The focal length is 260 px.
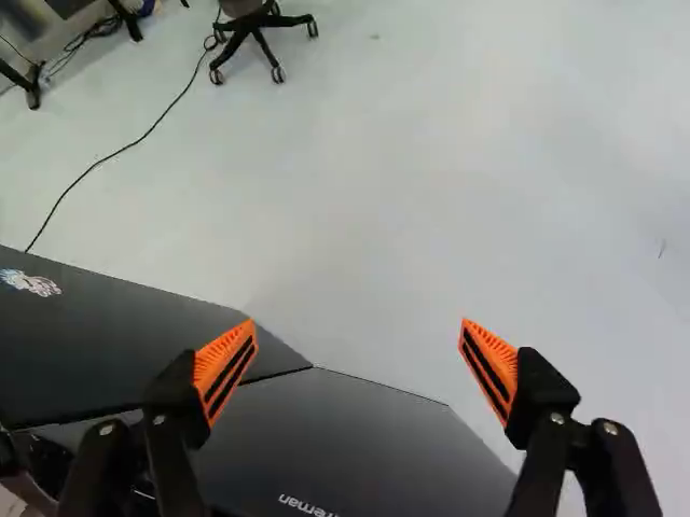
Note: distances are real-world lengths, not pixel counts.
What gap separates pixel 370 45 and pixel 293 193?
3.129 ft

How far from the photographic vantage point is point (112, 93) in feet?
5.292

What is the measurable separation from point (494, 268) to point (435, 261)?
209 mm

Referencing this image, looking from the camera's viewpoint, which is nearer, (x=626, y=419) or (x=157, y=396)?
(x=157, y=396)

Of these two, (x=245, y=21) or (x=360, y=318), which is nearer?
(x=360, y=318)

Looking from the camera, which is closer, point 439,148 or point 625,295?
point 625,295

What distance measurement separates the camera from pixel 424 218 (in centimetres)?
103.3

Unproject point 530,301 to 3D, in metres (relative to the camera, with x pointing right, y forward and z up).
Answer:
(0.602, 0.879, -0.109)

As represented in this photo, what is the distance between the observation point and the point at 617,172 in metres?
0.957

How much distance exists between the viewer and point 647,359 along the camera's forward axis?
0.770 metres

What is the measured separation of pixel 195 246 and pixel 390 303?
91.3 cm

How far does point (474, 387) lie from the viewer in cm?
83.1

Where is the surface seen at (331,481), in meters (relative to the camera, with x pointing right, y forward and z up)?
(-0.021, 0.223, -0.186)

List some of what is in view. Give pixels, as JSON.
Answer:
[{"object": "cable", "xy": [107, 158]}]

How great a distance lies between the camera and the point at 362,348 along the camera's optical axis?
0.922 meters

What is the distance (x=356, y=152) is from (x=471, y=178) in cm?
51.5

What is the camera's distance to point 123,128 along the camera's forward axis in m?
1.488

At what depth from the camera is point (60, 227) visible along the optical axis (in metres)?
1.332
